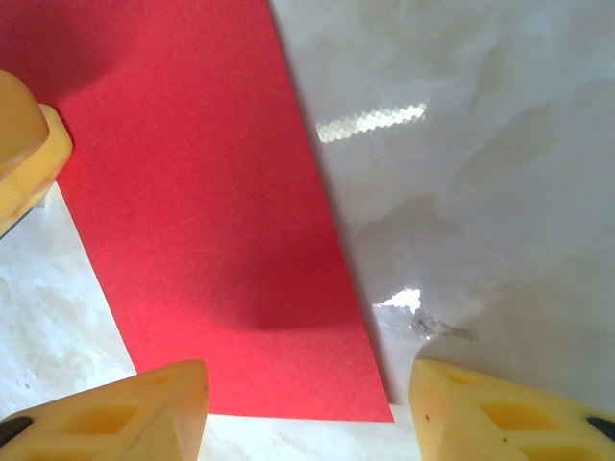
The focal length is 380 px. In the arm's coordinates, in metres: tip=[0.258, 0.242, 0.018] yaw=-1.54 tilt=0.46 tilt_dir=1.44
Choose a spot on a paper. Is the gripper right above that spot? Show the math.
Paper: pixel (193, 192)
Going straight down, the gripper lands at: (323, 358)
Error right in the image ≈ -0.037 m
Error up in the image ≈ 0.041 m
Image right, in the arm's axes = (cos(yaw), sin(yaw)) = (cos(-1.54), sin(-1.54)) = (0.031, -1.000)
Image up, in the arm's axes = (-sin(yaw), cos(yaw)) = (1.000, 0.031)
Move = error right × image right + error up × image up = -0.037 × (0.031, -1.000) + 0.041 × (1.000, 0.031) = (0.040, 0.038) m
Goal = tip + move = (0.258, 0.242) + (0.040, 0.038) = (0.298, 0.280) m
Distance to move = √(0.040² + 0.038²) = 0.055 m
Lined up (within 0.02 m)? 0.055 ≥ 0.02, so no
